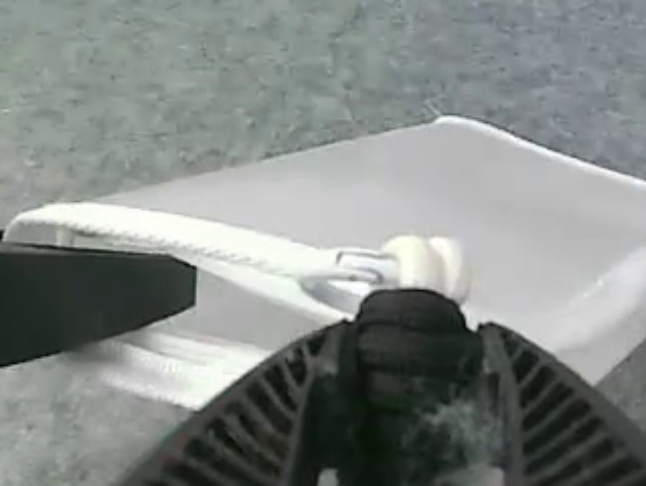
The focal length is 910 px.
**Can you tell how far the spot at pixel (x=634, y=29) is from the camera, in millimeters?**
382

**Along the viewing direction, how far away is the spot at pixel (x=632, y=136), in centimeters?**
34.7

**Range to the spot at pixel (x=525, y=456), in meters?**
0.099

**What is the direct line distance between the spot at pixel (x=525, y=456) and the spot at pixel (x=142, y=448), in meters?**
0.243

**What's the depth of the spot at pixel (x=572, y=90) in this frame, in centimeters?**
37.0

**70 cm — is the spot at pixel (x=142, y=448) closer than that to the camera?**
yes

